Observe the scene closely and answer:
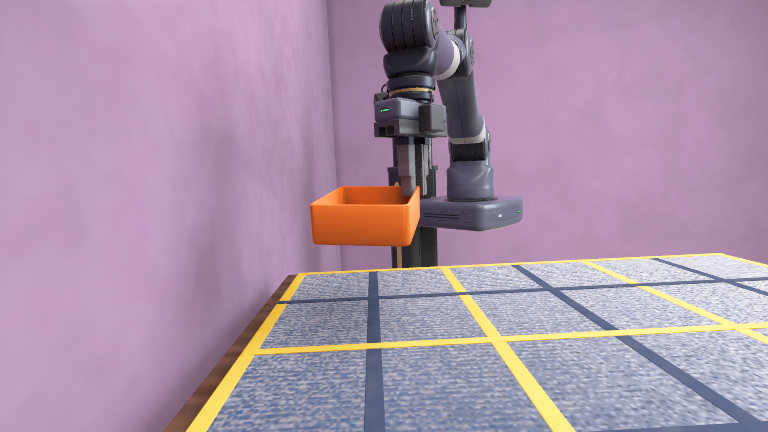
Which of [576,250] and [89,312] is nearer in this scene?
[89,312]

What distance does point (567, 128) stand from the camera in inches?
100.24

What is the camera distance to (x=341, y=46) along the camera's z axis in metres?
2.439

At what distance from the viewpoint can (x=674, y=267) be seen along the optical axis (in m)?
0.724

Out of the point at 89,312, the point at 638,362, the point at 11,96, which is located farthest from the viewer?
the point at 638,362

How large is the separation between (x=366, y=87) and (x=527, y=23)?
1.119 meters

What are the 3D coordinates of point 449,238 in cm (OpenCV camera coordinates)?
(45.0, 15.5, 261.1)

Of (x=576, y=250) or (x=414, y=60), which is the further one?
(x=576, y=250)

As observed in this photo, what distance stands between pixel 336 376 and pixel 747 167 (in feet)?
11.235

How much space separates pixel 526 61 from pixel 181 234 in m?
2.552

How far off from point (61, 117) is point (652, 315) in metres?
0.679

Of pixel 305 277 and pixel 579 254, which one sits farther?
pixel 579 254

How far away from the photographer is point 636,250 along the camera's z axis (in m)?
2.663

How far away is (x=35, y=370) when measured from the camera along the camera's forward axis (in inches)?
10.50

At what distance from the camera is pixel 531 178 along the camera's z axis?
8.462ft

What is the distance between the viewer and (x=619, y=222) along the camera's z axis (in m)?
2.635

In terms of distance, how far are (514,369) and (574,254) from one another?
8.418 ft

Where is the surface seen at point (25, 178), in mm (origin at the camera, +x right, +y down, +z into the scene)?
(-250, -26, 265)

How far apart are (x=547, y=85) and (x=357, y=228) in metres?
2.504

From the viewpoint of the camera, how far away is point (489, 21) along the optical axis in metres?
2.448

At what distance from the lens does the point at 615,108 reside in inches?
100.00

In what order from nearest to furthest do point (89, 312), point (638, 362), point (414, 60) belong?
point (89, 312)
point (638, 362)
point (414, 60)

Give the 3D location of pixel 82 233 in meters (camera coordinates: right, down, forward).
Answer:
(-0.250, 0.015, 0.315)
